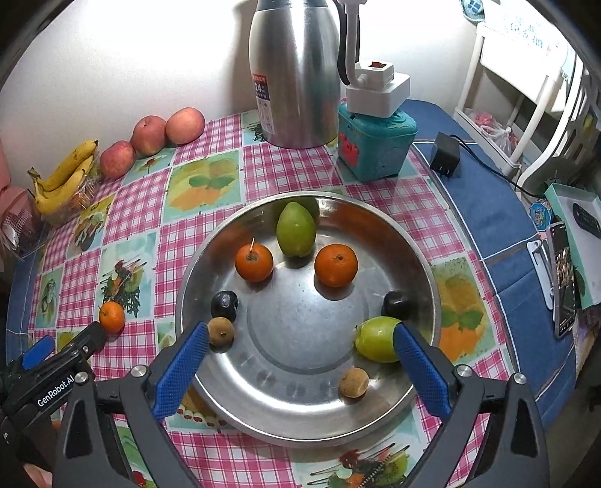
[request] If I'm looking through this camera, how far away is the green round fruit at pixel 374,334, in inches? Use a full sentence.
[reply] The distance from the camera to the green round fruit at pixel 374,334 is 6.6 in.
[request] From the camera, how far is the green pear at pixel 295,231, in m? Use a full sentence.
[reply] The depth of the green pear at pixel 295,231 is 0.211 m.
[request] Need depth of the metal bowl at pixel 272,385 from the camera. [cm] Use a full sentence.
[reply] The distance between the lens and the metal bowl at pixel 272,385 is 18.2 cm.
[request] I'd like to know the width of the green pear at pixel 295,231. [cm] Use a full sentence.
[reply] For the green pear at pixel 295,231, the width is 3.7 cm.
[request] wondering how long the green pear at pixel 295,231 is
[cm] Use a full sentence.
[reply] The real-world length of the green pear at pixel 295,231 comes to approximately 5.3 cm.
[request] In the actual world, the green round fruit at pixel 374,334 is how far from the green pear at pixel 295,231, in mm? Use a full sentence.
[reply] A string stretched from the green round fruit at pixel 374,334 to the green pear at pixel 295,231 would measure 114 mm.
